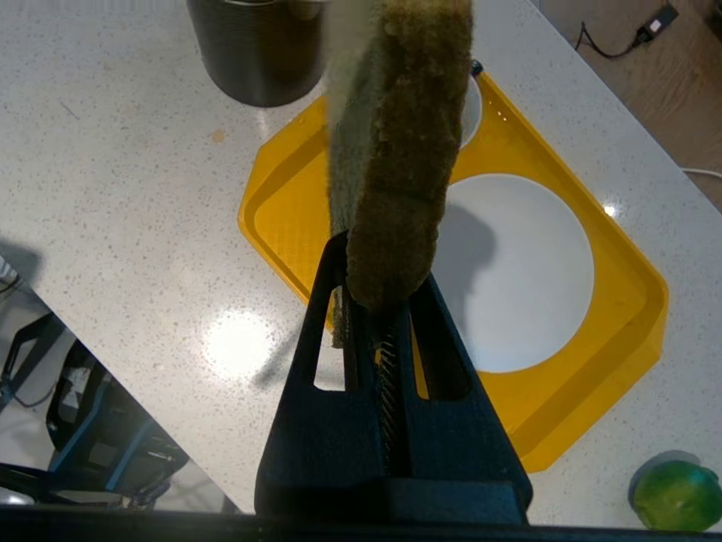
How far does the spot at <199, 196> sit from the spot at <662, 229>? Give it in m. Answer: Looks like 0.509 m.
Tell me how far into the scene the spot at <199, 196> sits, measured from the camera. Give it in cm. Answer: It's roughly 49.6 cm from the lens.
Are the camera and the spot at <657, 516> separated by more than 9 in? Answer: yes
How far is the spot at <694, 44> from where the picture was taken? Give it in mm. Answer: The camera is 1609 mm from the spot at <694, 44>.
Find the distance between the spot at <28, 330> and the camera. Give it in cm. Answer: Somewhere near 129.0 cm.
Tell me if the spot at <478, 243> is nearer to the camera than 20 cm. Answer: no
